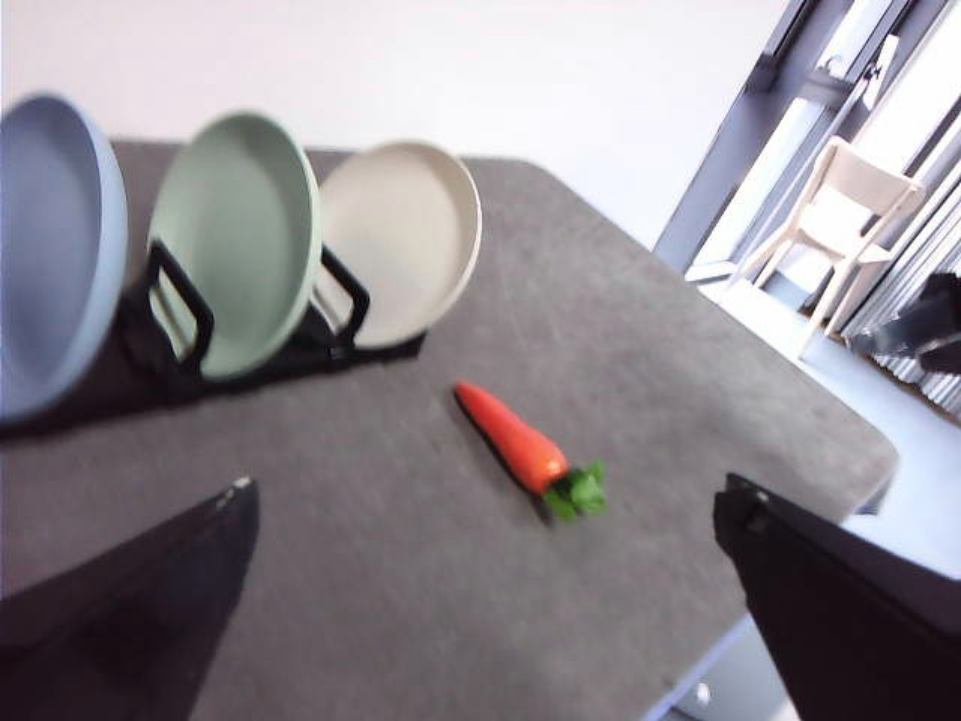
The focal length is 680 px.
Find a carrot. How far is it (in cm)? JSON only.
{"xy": [535, 461], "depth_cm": 56.5}
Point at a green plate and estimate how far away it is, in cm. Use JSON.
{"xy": [237, 206], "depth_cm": 55.7}
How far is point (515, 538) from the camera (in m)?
0.533
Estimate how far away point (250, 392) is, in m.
0.556
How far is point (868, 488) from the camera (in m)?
0.794
